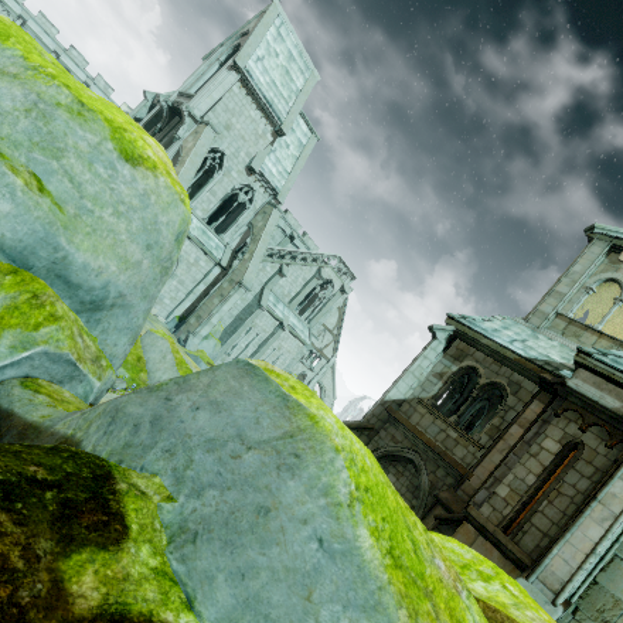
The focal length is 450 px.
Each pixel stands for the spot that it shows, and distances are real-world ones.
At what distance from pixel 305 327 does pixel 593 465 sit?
34.5 m

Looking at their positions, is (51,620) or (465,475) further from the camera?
(465,475)

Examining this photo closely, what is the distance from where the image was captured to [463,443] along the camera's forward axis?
12.2 m

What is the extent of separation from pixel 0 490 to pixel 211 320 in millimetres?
29898

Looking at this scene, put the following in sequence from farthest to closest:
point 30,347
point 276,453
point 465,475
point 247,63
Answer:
point 247,63 → point 465,475 → point 30,347 → point 276,453

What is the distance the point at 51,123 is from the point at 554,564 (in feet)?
30.0

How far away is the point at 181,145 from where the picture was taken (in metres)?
30.3

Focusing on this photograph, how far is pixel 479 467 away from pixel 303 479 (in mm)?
10981

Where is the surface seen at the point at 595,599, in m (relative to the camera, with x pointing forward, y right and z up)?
(7.12, 5.04, -5.12)

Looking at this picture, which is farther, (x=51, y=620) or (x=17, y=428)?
(x=17, y=428)

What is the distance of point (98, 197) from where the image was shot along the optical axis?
13.3 ft

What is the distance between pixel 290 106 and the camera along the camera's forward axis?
33.9 metres

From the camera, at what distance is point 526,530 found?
8.37m

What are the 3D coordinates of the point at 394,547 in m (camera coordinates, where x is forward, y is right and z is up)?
(1.99, 0.39, -1.10)

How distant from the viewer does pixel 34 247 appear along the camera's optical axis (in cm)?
371

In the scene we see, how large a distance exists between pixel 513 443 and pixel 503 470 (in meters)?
1.85

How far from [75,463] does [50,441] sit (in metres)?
0.70

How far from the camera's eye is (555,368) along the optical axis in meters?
11.8

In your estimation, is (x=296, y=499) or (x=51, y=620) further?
(x=296, y=499)

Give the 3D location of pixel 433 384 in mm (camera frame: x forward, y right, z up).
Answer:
(13803, 3898, -2331)

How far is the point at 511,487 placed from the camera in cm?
895

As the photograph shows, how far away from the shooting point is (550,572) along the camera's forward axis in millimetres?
7143

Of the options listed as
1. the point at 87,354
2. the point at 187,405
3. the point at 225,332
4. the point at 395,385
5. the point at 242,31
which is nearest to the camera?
the point at 187,405
